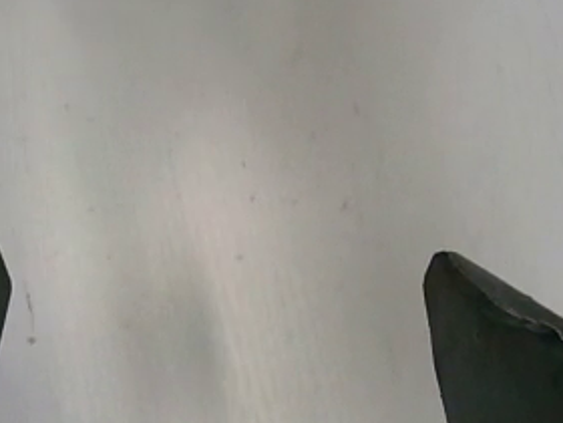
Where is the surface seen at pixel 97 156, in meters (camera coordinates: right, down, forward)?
(-0.070, -0.021, 0.298)

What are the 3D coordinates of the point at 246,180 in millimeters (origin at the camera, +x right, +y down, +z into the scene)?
(-14, -12, 310)

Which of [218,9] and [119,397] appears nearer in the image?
[119,397]

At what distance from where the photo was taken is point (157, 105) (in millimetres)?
305

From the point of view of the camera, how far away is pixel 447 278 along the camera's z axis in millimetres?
143

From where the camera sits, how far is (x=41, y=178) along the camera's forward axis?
0.292 metres

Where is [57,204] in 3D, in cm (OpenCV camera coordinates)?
(-8.4, -0.3, 29.3)

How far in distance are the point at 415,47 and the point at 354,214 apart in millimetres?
76

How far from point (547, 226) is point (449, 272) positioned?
0.687 ft

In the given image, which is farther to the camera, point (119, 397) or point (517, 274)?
point (517, 274)

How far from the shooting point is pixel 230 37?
0.314 m

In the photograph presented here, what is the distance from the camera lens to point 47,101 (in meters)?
0.296

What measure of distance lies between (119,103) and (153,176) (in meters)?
0.031

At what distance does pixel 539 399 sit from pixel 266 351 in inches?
8.26

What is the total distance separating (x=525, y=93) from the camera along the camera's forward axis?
0.340m

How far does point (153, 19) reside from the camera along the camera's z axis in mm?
308

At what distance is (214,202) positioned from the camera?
0.306 meters

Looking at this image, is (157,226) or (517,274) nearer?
(157,226)

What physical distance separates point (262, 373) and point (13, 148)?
0.127m

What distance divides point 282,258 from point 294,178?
0.032m

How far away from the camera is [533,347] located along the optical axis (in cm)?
10.2
